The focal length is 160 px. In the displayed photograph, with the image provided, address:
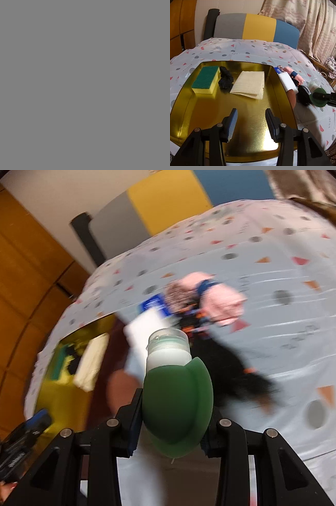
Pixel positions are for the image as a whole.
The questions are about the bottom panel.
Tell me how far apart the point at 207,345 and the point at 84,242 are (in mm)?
1282

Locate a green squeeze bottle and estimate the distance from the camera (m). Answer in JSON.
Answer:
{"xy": [177, 403], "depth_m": 0.080}

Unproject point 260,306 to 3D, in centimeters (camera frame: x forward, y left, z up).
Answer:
(20.3, -13.5, 4.9)

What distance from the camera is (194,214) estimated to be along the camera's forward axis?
2.117 feet

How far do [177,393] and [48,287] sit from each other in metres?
1.40

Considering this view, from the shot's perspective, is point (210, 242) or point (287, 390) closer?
point (287, 390)

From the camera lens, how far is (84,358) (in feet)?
0.93

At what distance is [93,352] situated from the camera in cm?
26.9

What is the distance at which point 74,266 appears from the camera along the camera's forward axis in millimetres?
1224

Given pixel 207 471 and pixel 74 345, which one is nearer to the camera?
pixel 207 471

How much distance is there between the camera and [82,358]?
0.31 m

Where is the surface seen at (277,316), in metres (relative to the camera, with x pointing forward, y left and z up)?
(0.182, -0.151, 0.033)

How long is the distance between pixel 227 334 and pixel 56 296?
1351mm

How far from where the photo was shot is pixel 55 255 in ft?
3.39

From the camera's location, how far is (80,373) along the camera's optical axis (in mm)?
262

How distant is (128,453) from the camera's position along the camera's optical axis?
6.2 cm

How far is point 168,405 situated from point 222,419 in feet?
0.10

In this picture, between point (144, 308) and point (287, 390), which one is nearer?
point (287, 390)

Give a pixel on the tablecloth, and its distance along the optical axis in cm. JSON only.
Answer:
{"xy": [298, 299], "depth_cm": 17.5}
